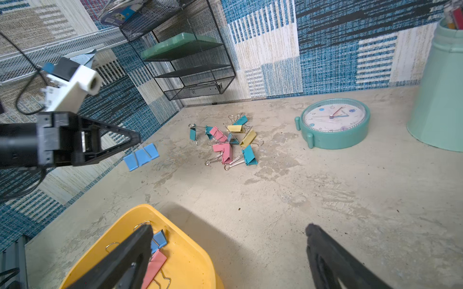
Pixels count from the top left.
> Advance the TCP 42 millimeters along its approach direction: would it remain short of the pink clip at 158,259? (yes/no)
Yes.
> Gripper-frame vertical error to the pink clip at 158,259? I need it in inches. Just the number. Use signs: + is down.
7.9
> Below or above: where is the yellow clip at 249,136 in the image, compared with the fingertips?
Above.
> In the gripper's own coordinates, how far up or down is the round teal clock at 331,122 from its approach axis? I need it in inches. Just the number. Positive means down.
1.1
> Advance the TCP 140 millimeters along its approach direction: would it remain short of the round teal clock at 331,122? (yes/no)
Yes.
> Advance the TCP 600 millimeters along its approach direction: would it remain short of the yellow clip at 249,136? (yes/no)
No.
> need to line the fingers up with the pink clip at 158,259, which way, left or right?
left
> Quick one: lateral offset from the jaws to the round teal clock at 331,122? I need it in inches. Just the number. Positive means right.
8.3
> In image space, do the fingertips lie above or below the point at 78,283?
Above.
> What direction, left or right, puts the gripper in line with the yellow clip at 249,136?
right
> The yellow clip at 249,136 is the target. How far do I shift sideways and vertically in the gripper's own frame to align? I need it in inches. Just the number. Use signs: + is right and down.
[2.2, 3.9]
